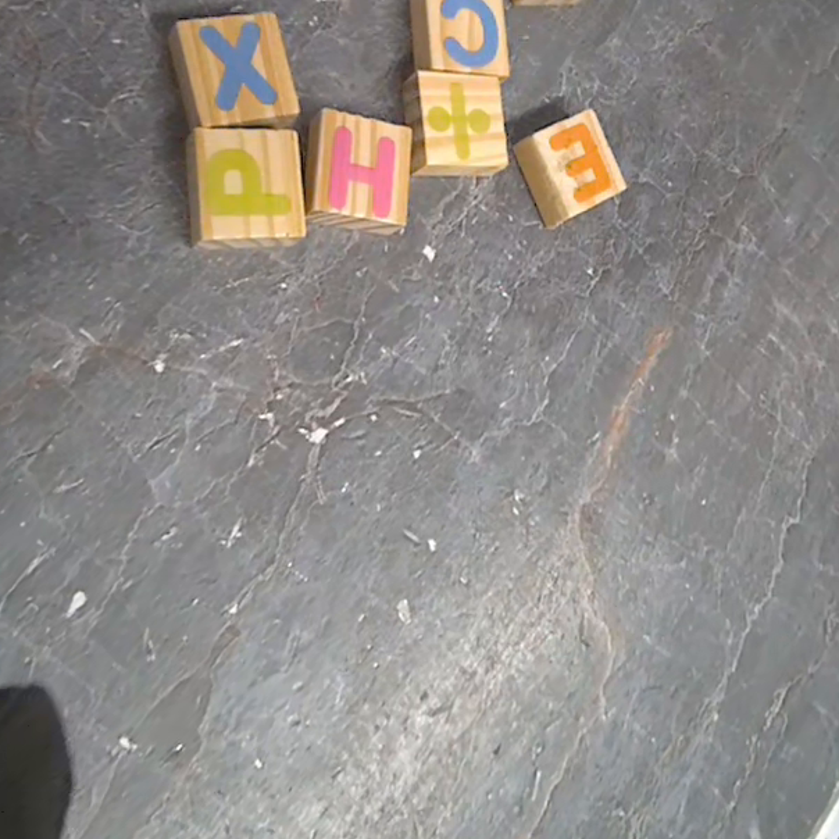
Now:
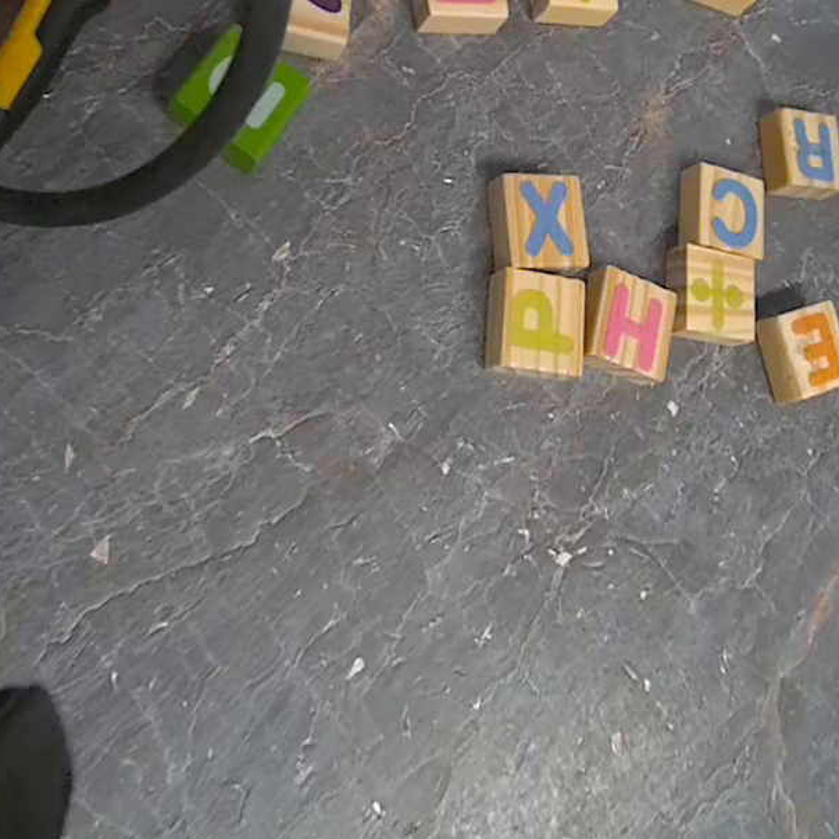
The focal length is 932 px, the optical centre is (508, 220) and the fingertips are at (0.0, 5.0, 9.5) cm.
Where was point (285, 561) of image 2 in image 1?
out of view
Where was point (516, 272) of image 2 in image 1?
[207, 133]
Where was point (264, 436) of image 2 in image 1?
out of view
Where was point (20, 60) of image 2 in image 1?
out of view
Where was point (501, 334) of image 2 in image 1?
[200, 206]
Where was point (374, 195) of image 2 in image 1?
[19, 70]
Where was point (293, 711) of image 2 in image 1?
[2, 667]
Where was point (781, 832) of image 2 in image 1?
[596, 655]
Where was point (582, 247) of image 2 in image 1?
[290, 93]
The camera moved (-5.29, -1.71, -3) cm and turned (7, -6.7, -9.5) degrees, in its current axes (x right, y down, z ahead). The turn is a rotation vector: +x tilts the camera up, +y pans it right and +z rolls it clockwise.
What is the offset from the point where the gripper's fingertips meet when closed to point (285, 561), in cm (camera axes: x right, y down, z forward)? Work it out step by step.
Match in image 1: out of view, so can't triangulate
Estimated depth ≈ 25.9 cm
Right of the camera ≈ -6.2 cm
Down from the camera ≈ 8.9 cm
Offset = (right, down, depth) - fingertips = (-6.2, 8.9, 25.9) - (0.0, 5.0, 9.5) = (-6.2, 3.9, 16.4) cm
Between the fingers? no
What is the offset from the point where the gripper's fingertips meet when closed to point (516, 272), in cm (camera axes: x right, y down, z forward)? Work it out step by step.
Match in image 1: (207, 133)
Lens distortion: small
With the camera's turn undone = (207, 133) rotated by (-7, 6.7, 9.5) degrees = (333, 210)
Shift in x = 333 - 516 = -183 px
Pixels from centre = 333 - 508 = -175 px
Depth = (focal length * move right - pixels from centre * move ahead) / shift = (932 * (-5.29) - (-175) * (-3)) / (-183) = (-4930.28 - 525) / (-183) = -5455.28 / (-183) = 29.8 cm
Right of the camera = (x - centre x) * depth / focal length = (516 - 508) * 29.8 / 932 = 0.3 cm
Down from the camera = (y - centre y) * depth / focal length = (272 - 220) * 29.8 / 932 = 1.7 cm
Offset = (right, down, depth) - fingertips = (0.3, 1.7, 29.8) - (0.0, 5.0, 9.5) = (0.3, -3.3, 20.3) cm
Between the fingers? no
